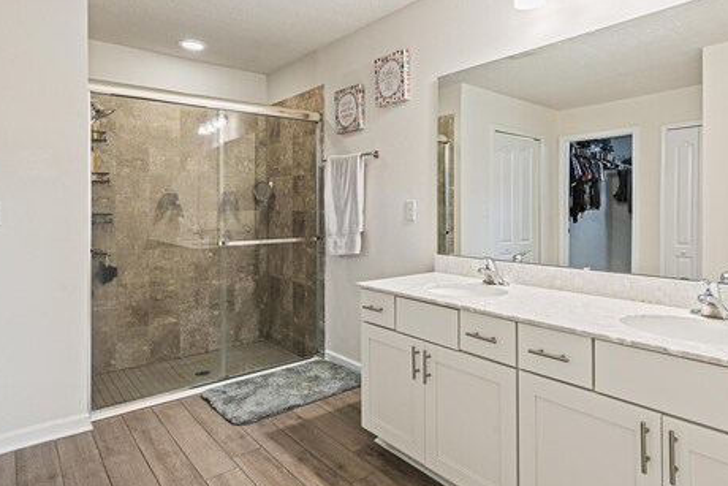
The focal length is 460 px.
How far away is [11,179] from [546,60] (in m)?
2.61

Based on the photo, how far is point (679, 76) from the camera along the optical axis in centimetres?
155

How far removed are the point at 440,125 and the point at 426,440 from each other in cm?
160

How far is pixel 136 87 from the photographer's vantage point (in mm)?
2772

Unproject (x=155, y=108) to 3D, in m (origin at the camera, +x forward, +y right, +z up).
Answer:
(2.91, -1.27, 0.84)

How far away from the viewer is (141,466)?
7.42 feet

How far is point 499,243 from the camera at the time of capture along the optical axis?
89.4 inches

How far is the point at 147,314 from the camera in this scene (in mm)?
3287

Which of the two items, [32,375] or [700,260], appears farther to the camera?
[32,375]

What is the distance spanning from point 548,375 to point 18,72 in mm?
2746

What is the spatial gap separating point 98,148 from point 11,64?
570 mm

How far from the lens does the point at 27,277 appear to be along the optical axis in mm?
2437

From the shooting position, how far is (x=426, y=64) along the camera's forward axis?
2555mm

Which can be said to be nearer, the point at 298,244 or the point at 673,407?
the point at 673,407

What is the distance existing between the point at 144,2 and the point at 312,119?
1271 mm

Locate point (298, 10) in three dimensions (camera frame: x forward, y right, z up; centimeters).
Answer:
(279, -40, 146)

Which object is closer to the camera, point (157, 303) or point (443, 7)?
point (443, 7)

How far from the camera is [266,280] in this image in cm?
356

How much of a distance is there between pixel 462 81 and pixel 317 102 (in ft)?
4.86

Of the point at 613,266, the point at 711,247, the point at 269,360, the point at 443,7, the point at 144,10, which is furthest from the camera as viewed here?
the point at 269,360

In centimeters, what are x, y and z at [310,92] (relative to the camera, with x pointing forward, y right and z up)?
(361, -41, 121)

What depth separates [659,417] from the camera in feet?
3.94

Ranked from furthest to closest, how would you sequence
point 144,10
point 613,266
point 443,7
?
point 144,10, point 443,7, point 613,266
